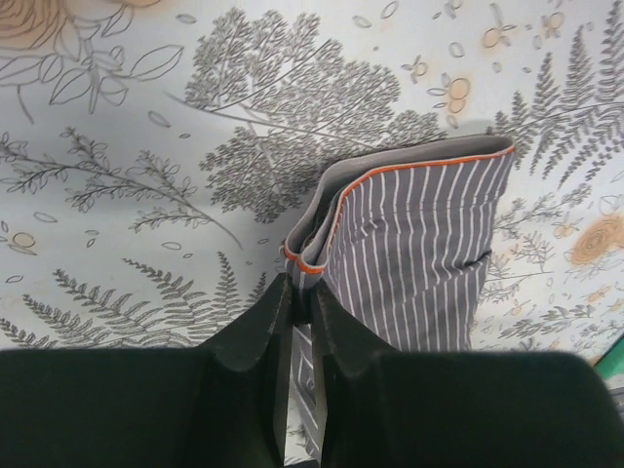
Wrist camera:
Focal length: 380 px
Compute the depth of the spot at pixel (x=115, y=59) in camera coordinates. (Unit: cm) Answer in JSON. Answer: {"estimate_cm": 13.2}
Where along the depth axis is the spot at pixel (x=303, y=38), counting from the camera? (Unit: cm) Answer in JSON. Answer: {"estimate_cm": 14.6}
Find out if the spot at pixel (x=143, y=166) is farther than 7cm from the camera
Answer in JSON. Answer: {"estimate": true}
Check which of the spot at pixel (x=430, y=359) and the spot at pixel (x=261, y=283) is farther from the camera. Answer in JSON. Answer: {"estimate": "spot at pixel (x=261, y=283)"}
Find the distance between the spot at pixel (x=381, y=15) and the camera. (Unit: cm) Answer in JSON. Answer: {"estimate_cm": 15.0}
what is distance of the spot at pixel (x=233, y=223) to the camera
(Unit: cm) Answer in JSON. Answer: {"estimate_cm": 18.2}
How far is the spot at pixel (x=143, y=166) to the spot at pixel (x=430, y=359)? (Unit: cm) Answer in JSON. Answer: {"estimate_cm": 14.9}
